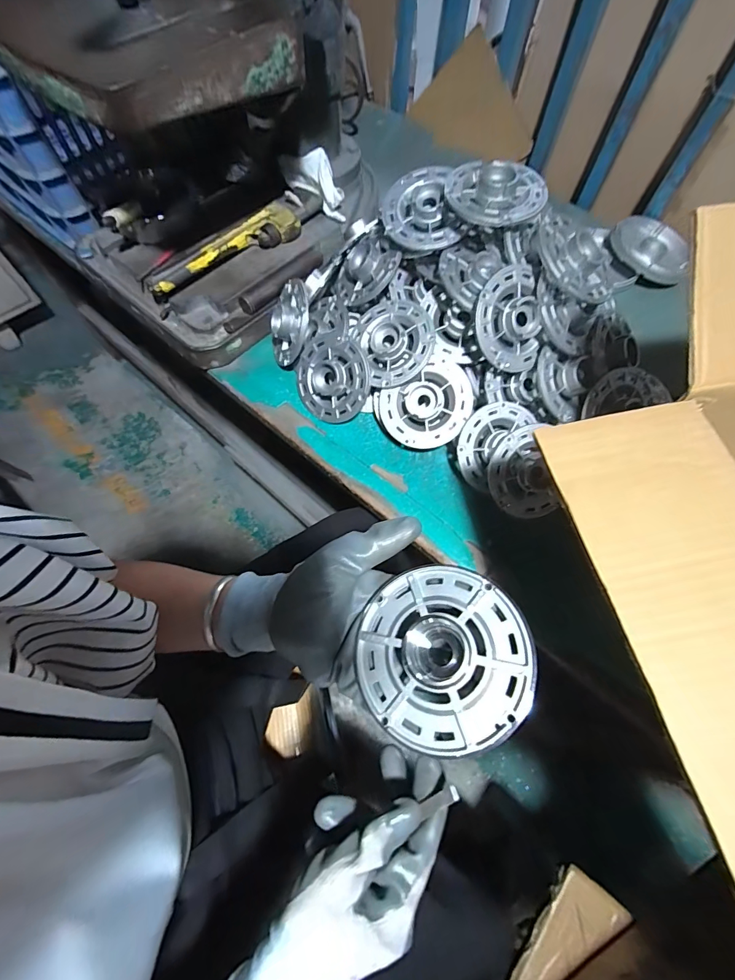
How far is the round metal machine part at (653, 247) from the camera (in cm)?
67.9
